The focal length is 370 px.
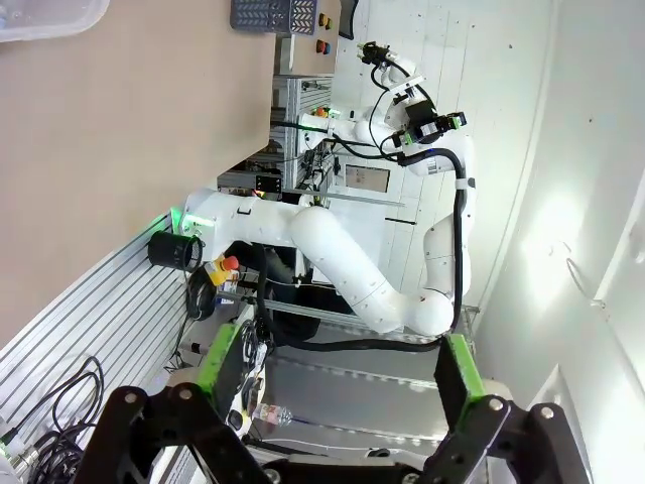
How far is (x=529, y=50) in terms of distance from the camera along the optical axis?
220.6cm

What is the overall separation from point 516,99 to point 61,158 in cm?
298.3

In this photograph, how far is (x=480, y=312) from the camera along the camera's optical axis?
10.602ft

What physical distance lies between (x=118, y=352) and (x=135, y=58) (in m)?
0.541

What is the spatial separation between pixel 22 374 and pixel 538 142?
328.1cm

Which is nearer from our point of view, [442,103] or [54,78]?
[54,78]

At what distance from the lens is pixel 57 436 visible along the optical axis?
1.471 ft

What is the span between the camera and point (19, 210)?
31.4 cm

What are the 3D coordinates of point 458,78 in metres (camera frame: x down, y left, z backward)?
(-1.299, -1.086, -2.416)

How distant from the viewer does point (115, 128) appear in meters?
0.448

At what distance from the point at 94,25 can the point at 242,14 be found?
352 mm

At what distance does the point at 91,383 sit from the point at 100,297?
16.2 centimetres

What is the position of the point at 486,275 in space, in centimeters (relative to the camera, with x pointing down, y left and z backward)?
(23.7, -156.9, -309.0)

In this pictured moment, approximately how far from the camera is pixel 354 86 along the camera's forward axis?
2.522 metres

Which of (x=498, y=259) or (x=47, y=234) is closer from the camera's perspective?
(x=47, y=234)

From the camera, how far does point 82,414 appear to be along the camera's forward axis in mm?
524

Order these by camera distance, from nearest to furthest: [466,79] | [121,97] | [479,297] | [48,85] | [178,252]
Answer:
[48,85], [121,97], [178,252], [466,79], [479,297]

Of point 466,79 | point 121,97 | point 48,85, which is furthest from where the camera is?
point 466,79

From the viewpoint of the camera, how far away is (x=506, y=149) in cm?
259.7

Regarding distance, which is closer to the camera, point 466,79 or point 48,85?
point 48,85

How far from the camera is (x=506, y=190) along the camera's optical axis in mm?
2736

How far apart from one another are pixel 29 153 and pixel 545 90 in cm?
318.0

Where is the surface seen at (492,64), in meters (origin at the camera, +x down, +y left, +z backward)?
(-1.419, -1.358, -2.317)
